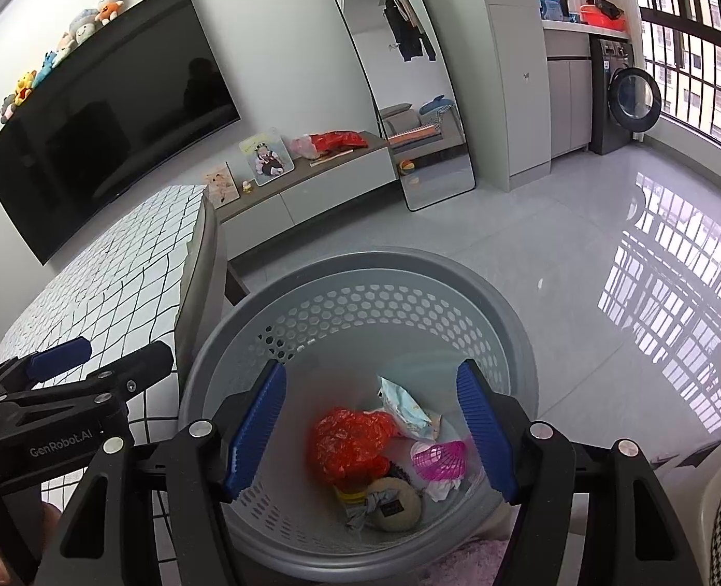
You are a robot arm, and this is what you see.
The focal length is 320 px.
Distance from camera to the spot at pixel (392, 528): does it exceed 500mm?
No

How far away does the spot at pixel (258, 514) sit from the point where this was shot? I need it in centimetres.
About 18.3cm

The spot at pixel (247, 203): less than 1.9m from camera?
Yes

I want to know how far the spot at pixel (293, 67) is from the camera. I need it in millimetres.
About 1171mm

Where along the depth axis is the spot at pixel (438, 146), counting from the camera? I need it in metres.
About 1.450m

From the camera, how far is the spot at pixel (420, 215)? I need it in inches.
About 60.1in

